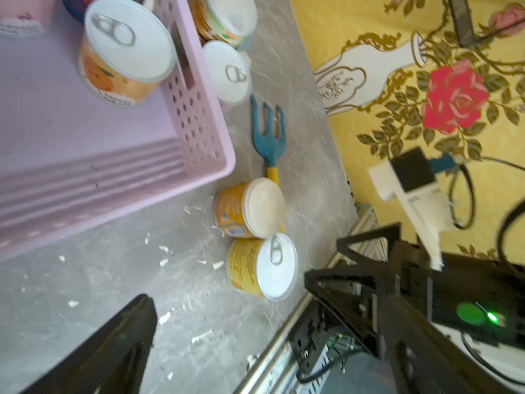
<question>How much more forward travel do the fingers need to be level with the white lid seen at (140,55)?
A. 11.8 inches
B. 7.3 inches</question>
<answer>B</answer>
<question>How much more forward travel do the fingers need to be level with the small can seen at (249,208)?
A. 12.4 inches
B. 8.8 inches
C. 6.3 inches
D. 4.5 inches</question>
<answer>C</answer>
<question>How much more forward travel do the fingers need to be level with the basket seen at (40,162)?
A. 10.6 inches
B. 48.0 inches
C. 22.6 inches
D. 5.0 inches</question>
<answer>D</answer>
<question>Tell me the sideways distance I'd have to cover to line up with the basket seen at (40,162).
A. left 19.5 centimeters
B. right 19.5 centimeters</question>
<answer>A</answer>
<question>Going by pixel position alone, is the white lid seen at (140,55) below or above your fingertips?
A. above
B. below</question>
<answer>A</answer>
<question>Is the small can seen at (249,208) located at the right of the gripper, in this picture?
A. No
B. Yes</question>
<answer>A</answer>
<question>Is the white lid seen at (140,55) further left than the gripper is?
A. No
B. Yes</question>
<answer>B</answer>
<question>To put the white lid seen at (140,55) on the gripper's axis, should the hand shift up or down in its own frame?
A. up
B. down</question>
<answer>A</answer>
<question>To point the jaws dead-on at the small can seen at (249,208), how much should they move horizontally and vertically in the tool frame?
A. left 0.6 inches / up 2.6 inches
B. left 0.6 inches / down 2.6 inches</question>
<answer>B</answer>
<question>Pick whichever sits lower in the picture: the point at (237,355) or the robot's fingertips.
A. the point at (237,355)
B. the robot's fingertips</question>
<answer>A</answer>
